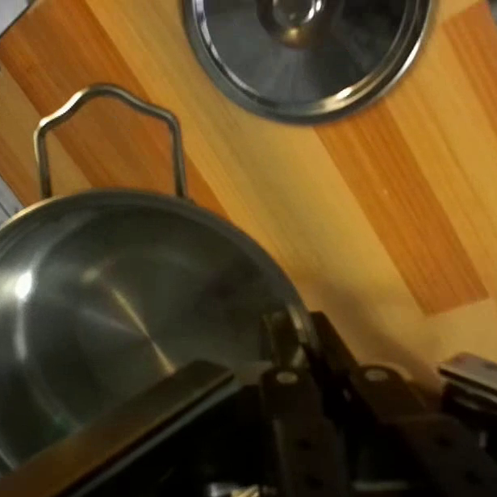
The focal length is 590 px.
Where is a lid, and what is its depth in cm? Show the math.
Position in the image: (303, 60)
Edges: (199, 62), (411, 62)
Size in the image = 411 − 199 = 212 px
Physical size ≈ 8.7 cm
Depth = focal length × physical size ÷ size in the image = 590 × 8.7 ÷ 212 = 24.2 cm
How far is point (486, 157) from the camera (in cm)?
23.5
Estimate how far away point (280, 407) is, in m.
0.120
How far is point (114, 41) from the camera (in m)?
0.268
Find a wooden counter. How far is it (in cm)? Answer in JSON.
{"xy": [273, 173], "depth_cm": 27.2}
